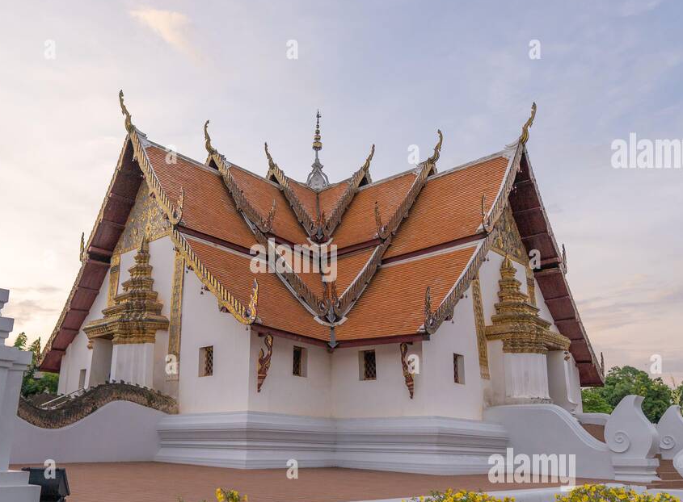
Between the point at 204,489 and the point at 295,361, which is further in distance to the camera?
the point at 295,361

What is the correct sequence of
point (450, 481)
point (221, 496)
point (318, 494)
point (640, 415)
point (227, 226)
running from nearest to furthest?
point (221, 496) < point (318, 494) < point (450, 481) < point (640, 415) < point (227, 226)

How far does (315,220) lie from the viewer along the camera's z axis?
1669 cm

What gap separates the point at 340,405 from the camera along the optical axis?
12096 millimetres

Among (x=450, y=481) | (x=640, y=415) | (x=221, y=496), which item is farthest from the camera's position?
(x=640, y=415)

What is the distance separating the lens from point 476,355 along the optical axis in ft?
41.7

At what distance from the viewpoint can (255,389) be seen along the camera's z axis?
10586 millimetres

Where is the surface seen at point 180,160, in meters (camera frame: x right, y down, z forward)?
(-3.78, -2.13, 14.11)

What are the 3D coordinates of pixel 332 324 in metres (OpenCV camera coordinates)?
(-0.19, 1.50, 12.33)

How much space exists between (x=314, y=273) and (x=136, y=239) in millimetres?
4208

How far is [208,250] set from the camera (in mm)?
11948

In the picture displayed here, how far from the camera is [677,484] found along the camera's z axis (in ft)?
33.4

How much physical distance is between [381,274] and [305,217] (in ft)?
10.3

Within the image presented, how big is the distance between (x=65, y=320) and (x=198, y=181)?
4.66 m

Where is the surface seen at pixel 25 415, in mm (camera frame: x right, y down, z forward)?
(-5142, 2664, 9297)

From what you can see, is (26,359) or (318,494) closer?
(26,359)

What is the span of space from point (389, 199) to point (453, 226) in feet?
9.51

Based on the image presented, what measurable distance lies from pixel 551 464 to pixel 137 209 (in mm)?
10376

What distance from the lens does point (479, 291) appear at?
526 inches

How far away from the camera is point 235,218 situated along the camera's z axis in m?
13.8

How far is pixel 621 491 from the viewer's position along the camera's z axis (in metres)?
6.43

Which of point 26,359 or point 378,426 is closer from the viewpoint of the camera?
point 26,359

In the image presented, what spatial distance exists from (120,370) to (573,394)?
36.7 ft
